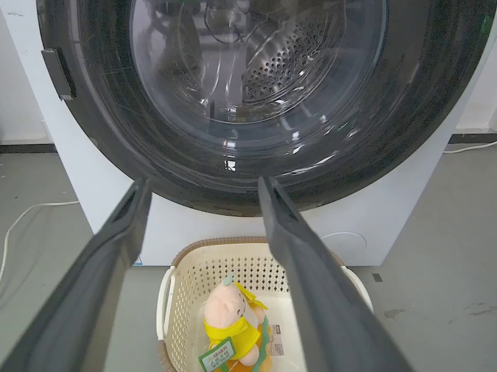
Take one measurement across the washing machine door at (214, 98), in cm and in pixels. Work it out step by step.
Actual size ≈ 47.5 cm
Edge pixels: (61, 98), (459, 98)
Size in pixels = 459 - 61 = 398 px
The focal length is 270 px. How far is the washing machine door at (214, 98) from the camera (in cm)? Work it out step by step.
Depth = focal length * actual size / size in pixels = 270 * 47.5 / 398 = 32.2 cm
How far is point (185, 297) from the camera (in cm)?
48.0
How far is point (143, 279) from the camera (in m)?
0.614
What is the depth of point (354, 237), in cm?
51.2
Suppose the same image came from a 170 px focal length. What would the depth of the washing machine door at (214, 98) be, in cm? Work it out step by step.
Depth = focal length * actual size / size in pixels = 170 * 47.5 / 398 = 20.3 cm
